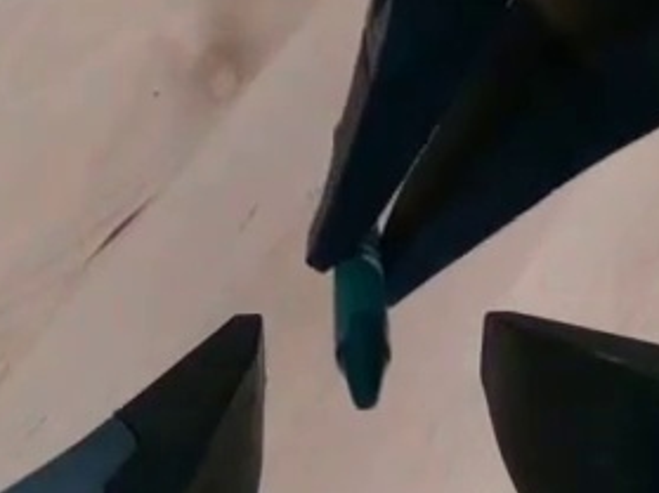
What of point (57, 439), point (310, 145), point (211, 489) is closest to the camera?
point (211, 489)

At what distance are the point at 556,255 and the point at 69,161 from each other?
20.9cm

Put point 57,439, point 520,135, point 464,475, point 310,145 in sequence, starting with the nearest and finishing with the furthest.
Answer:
point 520,135
point 57,439
point 464,475
point 310,145

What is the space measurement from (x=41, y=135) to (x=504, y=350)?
254mm

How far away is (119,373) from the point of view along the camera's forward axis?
289mm

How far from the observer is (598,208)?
342 mm

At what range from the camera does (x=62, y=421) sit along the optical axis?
0.925 ft

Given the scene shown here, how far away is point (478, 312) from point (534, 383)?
23.2 centimetres

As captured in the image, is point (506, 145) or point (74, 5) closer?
point (506, 145)

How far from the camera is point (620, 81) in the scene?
0.09m

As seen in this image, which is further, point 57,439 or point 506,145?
point 57,439

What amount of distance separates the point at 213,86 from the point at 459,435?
17.7 cm

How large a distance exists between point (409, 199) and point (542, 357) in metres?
0.03

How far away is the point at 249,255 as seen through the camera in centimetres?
30.9

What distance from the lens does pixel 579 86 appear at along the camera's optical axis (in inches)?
3.71

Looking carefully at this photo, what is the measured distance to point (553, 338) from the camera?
3.69 inches

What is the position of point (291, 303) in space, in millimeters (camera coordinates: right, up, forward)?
(-15, -23, 308)

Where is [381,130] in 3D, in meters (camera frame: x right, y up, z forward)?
(0.007, 0.015, 0.101)

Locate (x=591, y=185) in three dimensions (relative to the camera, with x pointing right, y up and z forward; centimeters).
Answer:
(11.8, 2.8, 34.4)

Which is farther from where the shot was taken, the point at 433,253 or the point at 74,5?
the point at 74,5

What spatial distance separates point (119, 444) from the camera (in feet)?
0.22

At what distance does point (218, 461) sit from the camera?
0.07 meters

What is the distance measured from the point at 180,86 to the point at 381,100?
0.24 m
